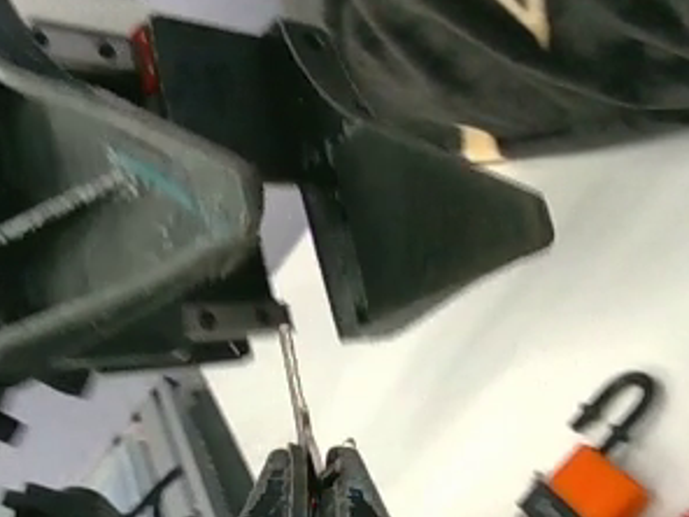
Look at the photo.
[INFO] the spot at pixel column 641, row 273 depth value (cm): 46
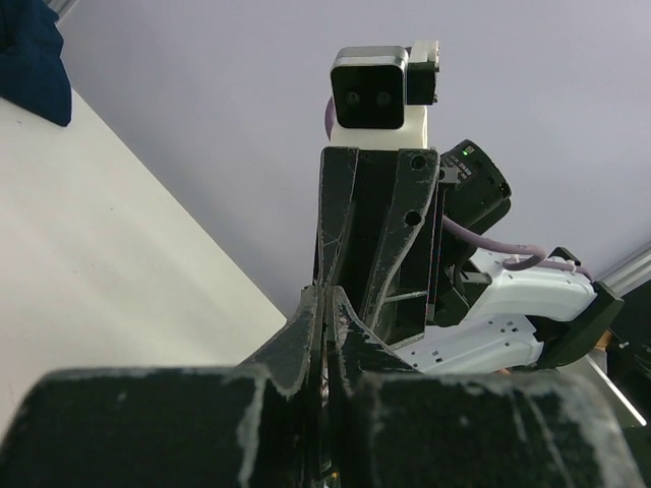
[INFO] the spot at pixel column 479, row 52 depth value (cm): 65
